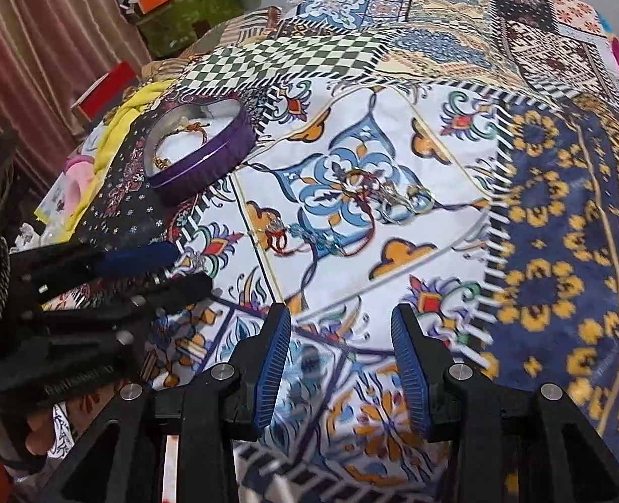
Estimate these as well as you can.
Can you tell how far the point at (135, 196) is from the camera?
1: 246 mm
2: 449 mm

1

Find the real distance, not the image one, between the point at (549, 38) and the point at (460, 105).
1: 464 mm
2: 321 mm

1

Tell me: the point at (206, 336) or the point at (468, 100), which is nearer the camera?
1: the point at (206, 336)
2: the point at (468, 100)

1

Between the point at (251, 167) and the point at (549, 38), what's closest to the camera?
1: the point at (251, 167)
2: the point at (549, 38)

1

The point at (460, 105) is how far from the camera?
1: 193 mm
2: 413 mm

1

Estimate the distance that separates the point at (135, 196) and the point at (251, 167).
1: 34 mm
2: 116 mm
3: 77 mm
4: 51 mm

2

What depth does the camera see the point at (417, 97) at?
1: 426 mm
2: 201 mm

2

